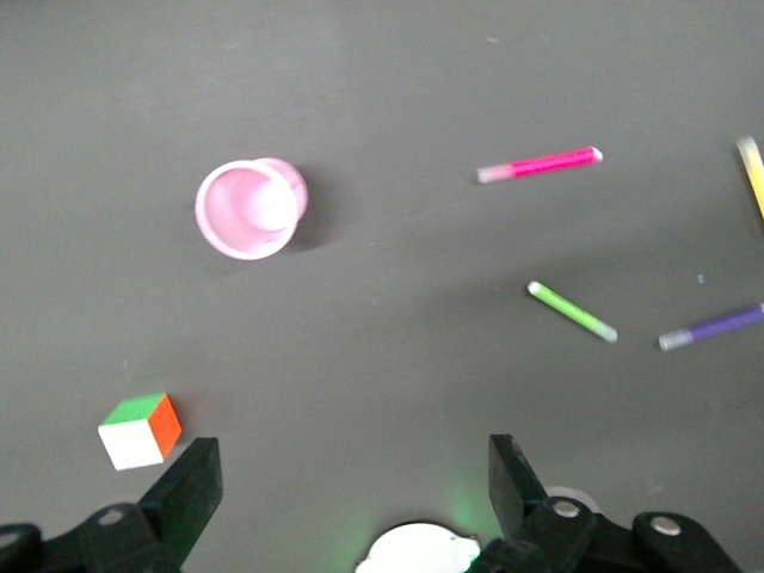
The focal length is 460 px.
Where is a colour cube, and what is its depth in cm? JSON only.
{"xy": [140, 430], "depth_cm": 54.2}
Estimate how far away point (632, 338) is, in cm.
58.8
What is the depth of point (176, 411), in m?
0.603
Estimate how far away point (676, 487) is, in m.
0.670
